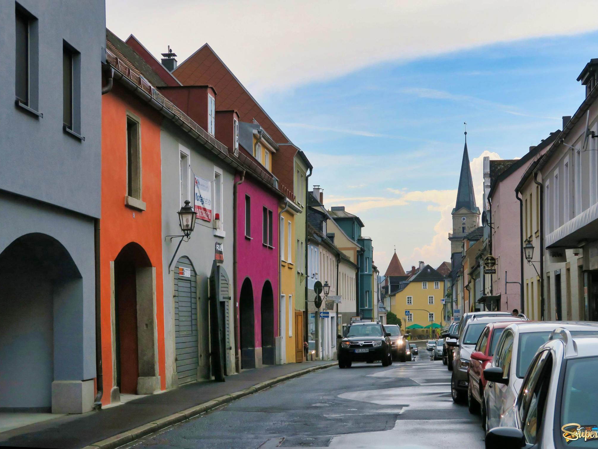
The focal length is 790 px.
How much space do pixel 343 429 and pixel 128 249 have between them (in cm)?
678

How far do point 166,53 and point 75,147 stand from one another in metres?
24.4

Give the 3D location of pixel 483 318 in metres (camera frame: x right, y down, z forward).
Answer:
(4.20, 2.14, 17.87)

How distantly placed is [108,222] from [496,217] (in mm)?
36766

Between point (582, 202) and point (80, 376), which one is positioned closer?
point (80, 376)

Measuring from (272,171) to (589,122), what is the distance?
65.0 feet

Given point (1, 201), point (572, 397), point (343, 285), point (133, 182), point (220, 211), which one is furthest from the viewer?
point (343, 285)

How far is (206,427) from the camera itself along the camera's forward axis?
11.5 m

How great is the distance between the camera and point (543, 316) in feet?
95.6

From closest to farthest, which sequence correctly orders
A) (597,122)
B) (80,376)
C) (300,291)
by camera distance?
(80,376), (597,122), (300,291)

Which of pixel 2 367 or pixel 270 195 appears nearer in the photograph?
pixel 2 367

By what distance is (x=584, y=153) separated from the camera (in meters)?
21.0

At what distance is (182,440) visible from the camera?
10.2m

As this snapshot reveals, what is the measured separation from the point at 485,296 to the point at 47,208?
37467 mm

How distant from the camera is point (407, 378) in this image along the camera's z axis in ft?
69.9

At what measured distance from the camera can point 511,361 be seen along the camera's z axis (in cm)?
837

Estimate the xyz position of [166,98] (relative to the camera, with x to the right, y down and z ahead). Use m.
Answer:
(-3.74, -3.56, 22.22)

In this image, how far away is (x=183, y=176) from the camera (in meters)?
19.1

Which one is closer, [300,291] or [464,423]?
[464,423]

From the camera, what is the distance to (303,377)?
24.1 metres

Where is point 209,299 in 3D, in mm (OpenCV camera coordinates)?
(-2306, 1936, 20346)

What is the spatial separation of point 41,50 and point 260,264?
17.8 m

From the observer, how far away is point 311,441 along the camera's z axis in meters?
9.84
